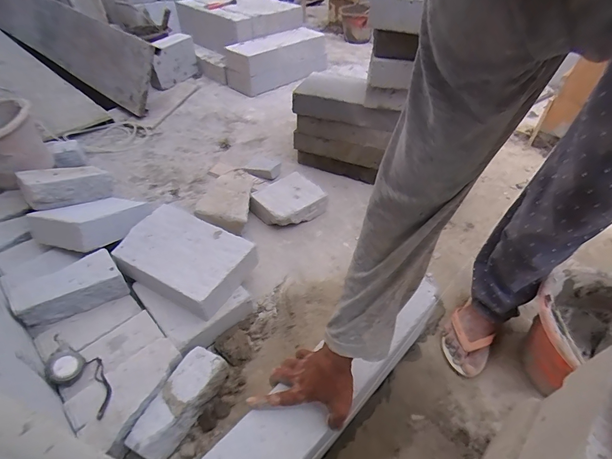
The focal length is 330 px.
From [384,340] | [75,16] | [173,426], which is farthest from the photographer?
[75,16]

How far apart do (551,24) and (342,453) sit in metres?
0.720

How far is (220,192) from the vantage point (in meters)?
1.122

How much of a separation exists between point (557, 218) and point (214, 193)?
0.931 metres

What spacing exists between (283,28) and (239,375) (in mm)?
1992

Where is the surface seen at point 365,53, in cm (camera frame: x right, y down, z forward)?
(42.5, -125.1, 237.5)

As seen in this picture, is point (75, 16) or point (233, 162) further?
point (75, 16)

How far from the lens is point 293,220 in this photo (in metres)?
1.071

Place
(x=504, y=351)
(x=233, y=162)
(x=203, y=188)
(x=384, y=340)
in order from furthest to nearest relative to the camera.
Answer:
(x=233, y=162), (x=203, y=188), (x=504, y=351), (x=384, y=340)

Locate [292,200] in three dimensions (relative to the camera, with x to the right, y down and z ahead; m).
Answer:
(-0.045, -0.096, 1.092)

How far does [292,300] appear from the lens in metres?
0.901

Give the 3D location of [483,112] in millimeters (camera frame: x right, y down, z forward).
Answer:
(123, -81, 230)

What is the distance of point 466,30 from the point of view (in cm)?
19.1

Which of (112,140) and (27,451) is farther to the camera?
(112,140)

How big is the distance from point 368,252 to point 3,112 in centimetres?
132.9

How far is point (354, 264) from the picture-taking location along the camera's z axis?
41.3cm

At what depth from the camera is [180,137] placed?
1.548 metres

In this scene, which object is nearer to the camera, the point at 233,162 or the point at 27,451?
the point at 27,451

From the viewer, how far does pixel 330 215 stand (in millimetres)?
1154

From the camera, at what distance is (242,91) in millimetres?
1905

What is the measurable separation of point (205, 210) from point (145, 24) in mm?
1960

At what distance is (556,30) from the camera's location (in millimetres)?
173

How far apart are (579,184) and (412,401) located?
1.725 ft
